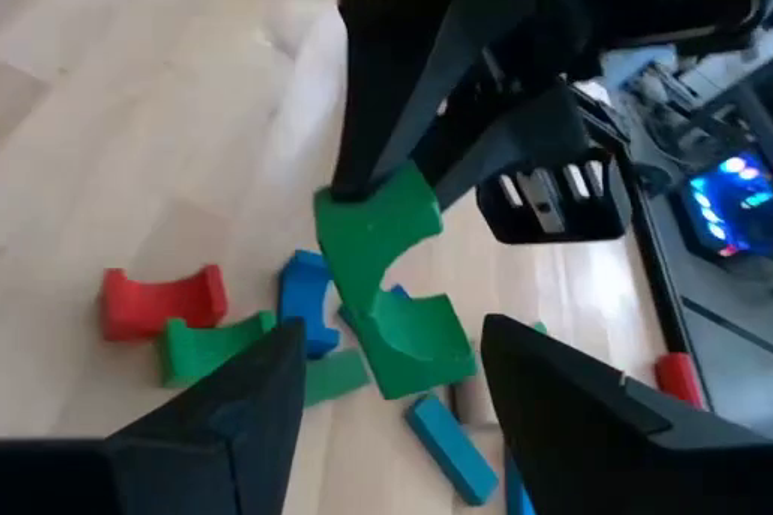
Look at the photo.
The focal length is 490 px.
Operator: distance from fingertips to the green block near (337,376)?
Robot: I estimate 19.7 cm.
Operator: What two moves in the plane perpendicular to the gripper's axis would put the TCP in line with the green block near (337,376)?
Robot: Move 1.3 cm left and 11.5 cm down.
